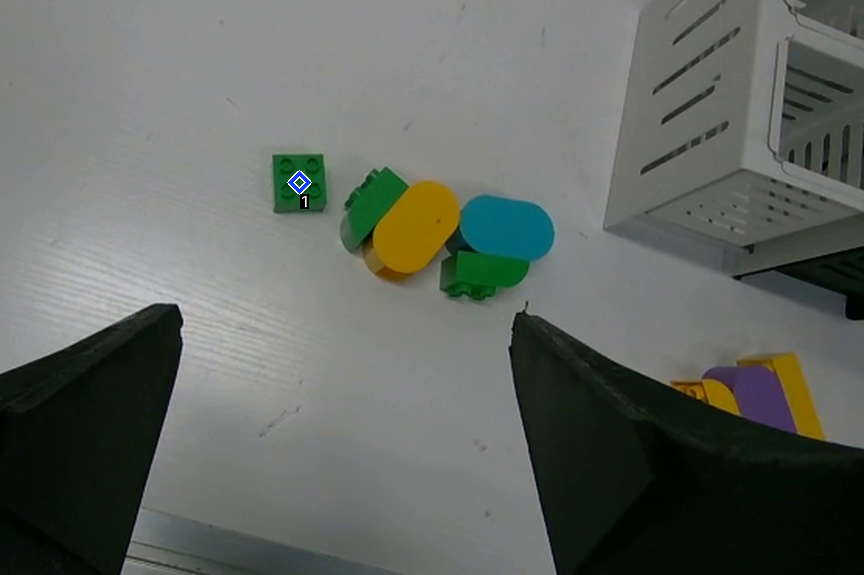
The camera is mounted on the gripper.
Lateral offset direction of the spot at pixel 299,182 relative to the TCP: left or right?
From what I can see, left.

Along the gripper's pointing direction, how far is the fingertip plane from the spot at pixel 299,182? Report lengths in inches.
About 7.4 inches along the axis.

